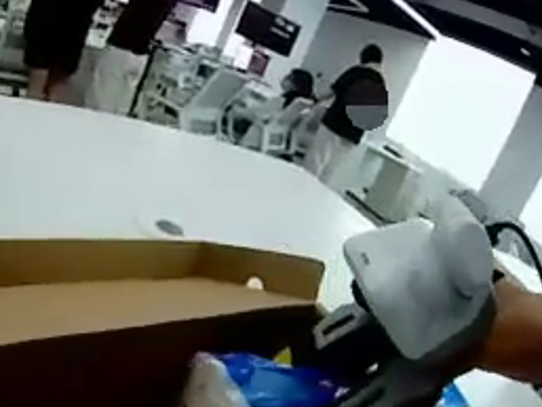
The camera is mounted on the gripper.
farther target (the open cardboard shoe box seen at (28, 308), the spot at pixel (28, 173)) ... spot at pixel (28, 173)
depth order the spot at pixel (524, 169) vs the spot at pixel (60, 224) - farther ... spot at pixel (524, 169)
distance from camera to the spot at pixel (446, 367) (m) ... 0.24
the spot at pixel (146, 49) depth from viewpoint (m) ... 2.78
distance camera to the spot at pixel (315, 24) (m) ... 6.92
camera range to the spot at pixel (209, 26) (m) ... 6.21
